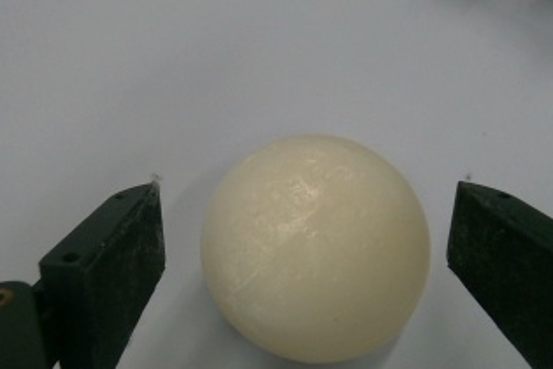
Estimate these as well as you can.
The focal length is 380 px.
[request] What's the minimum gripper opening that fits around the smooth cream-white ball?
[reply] 2.5 in
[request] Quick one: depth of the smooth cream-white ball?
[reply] 4.1 in
